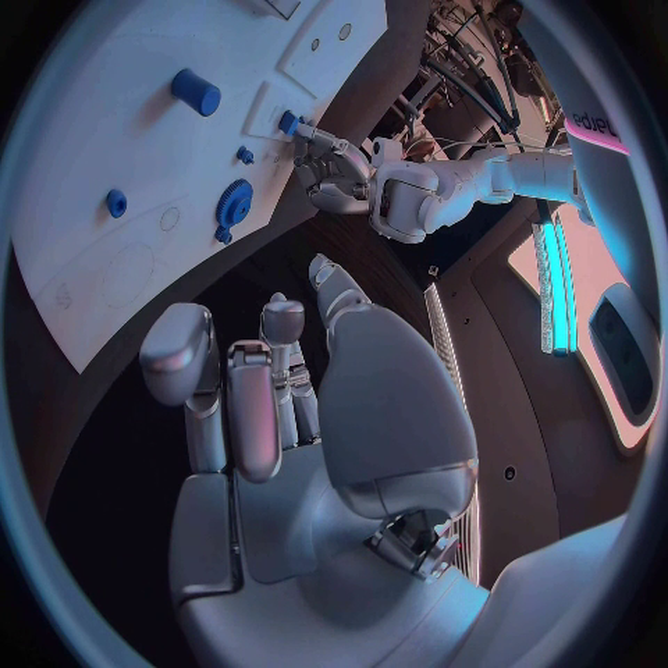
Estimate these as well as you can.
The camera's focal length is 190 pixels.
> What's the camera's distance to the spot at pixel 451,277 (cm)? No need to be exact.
270 cm.
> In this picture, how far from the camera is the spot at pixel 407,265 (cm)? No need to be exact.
303 cm.
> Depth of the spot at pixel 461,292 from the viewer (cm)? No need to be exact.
236 cm.
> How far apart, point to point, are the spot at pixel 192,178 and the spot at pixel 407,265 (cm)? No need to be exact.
336 cm.
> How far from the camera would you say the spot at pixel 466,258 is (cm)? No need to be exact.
254 cm.
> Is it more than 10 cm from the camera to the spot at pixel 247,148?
Yes.
